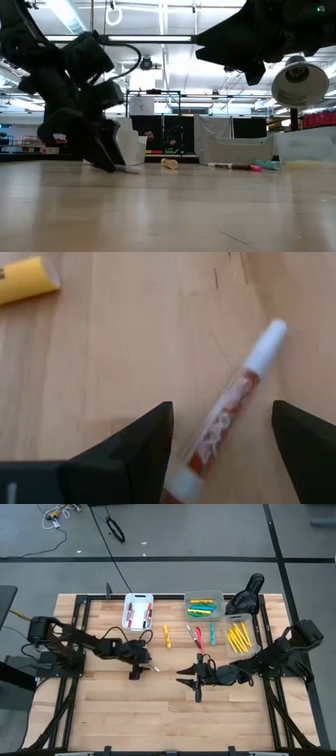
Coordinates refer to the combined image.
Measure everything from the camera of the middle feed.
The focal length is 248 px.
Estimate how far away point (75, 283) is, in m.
0.144
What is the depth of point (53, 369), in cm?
12.5
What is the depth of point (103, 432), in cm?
11.2
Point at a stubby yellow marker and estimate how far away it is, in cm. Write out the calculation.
Pixel: (2, 284)
Edge pixels: (0, 267), (9, 302)
Apparent span = sqrt((9 - 0)^2 + (302 - 267)^2) = 36 px
True span ≈ 1.8 cm
Depth = focal length * true span / apparent span = 248 * 1.8 / 36 = 12.4 cm
